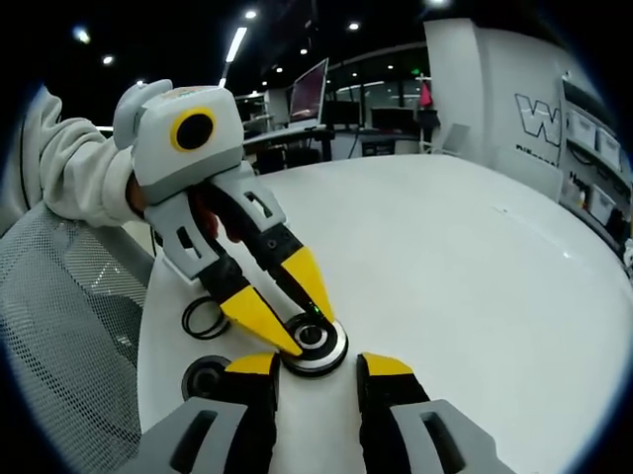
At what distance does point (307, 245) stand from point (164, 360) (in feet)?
0.60

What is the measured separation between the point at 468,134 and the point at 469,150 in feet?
0.57

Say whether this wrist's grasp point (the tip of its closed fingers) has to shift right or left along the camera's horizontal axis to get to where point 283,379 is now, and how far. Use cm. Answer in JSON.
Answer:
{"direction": "left", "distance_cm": 2.6}

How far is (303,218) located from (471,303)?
0.23 metres

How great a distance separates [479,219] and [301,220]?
28.3 centimetres

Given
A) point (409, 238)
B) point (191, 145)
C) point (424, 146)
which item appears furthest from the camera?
point (424, 146)

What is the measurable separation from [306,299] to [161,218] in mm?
104

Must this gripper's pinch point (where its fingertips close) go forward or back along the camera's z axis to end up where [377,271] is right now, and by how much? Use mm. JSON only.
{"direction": "forward", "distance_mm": 63}

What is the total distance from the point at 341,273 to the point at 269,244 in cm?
8.7

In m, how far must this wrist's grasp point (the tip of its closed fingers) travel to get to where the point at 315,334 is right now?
0.02

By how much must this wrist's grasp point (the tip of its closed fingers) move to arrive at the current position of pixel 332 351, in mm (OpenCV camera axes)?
(4, -4, -15)

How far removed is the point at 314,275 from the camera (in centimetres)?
12.5

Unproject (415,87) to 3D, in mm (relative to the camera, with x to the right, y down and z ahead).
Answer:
(1579, -2669, 2350)

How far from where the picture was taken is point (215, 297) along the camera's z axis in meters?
0.10

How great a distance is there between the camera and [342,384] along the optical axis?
106 millimetres

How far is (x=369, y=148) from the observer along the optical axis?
190.6 cm

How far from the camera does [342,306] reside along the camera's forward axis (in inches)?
6.20

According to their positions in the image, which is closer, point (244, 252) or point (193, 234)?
point (193, 234)

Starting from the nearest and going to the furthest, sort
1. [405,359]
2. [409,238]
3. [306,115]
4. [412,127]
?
[405,359] → [409,238] → [306,115] → [412,127]

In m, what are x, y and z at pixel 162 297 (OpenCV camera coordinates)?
(-0.164, 0.049, 0.170)

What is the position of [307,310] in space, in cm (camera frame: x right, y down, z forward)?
(-0.8, 3.9, 13.0)

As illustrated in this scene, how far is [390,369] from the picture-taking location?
0.08 metres

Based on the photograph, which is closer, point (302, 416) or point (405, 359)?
point (302, 416)

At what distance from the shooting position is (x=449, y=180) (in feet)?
1.44

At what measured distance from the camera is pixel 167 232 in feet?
0.33

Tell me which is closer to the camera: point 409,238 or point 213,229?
point 213,229

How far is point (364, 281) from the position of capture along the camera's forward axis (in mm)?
177
